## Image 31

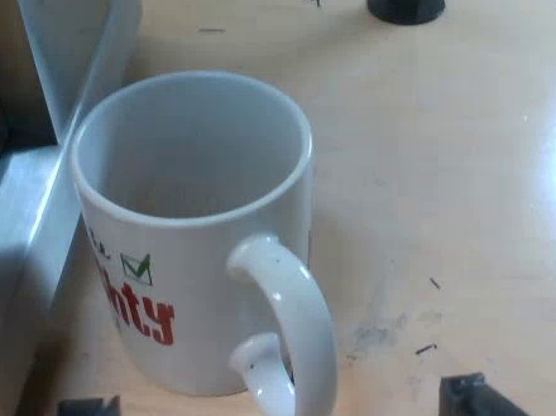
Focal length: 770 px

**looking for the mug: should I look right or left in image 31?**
left

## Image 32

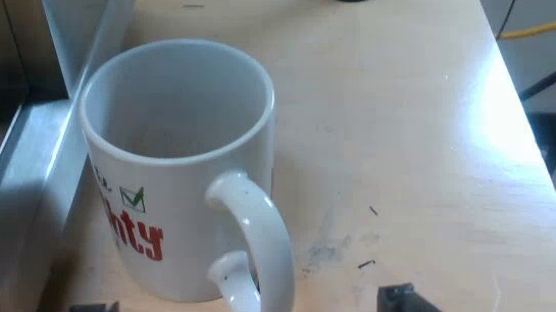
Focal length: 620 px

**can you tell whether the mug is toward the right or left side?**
left

